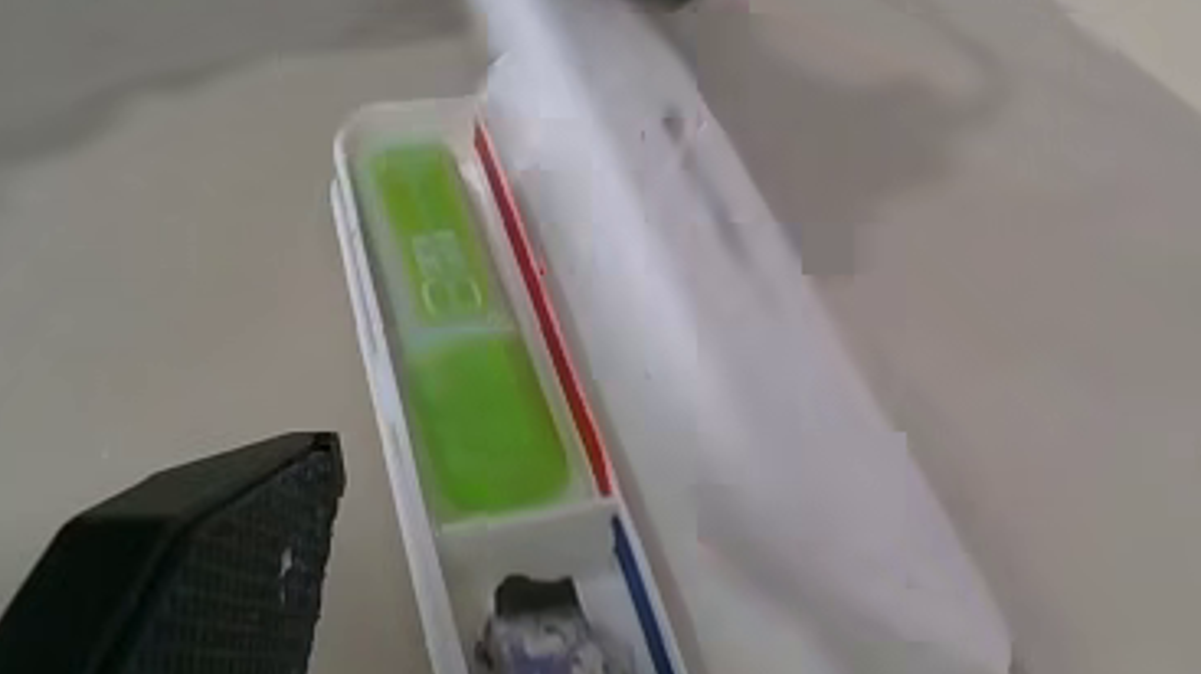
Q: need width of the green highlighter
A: 2.6 cm
